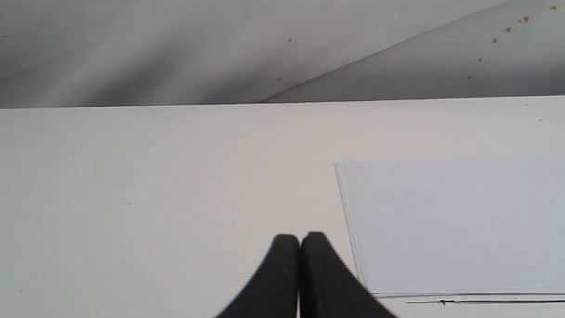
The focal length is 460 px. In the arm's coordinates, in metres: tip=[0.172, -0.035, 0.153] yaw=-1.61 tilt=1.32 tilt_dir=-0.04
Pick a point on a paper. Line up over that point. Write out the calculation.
Paper: at (465, 225)
Where the gripper would land: below the image
Gap right in the image ≈ 0.163 m
Gap up in the image ≈ 0.252 m
Image right, in the arm's axes = (cos(yaw), sin(yaw)) = (cos(-1.61), sin(-1.61)) = (-0.039, -0.999)
Image up, in the arm's axes = (-sin(yaw), cos(yaw)) = (0.999, -0.039)
Move = gap right × image right + gap up × image up = 0.163 × (-0.039, -0.999) + 0.252 × (0.999, -0.039) = (0.245, -0.173) m
Goal = tip + move = (0.172, -0.035) + (0.245, -0.173) = (0.417, -0.208) m
Length of the move = √(0.245² + (-0.173)²) = 0.300 m
Lined up before the move (within 0.02 m)? 0.300 ≥ 0.02, so no
